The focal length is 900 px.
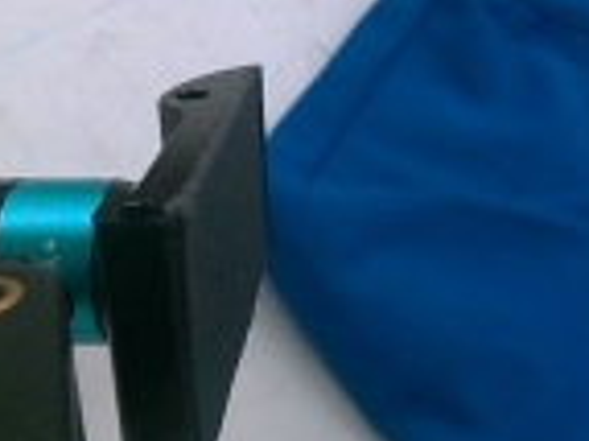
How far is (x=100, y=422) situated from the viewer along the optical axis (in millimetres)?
128

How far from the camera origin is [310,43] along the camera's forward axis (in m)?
0.191

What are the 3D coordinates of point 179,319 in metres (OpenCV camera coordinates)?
(-0.009, 0.008, 0.076)

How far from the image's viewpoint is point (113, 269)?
0.075 metres

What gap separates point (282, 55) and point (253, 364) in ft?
0.227

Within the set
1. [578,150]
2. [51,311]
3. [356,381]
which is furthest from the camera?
[578,150]

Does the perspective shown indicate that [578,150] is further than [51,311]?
Yes

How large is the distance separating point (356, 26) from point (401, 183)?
0.132ft

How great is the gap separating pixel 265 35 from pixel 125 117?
36 millimetres

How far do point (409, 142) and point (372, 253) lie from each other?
0.105ft

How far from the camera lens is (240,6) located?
19.4 cm

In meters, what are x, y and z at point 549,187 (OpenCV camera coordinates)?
(0.050, -0.006, 0.173)

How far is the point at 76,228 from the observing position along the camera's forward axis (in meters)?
0.079

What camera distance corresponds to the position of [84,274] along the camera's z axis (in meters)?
0.078

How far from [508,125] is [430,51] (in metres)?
0.024

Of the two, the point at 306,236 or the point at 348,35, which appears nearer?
the point at 306,236

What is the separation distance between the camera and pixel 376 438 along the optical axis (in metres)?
0.146

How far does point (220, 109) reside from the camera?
93 millimetres

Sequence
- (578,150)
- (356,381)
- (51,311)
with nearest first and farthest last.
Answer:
1. (51,311)
2. (356,381)
3. (578,150)

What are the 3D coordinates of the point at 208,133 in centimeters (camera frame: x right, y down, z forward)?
(-0.8, -0.8, 8.8)

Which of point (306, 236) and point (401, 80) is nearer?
point (306, 236)

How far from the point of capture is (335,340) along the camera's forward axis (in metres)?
0.148
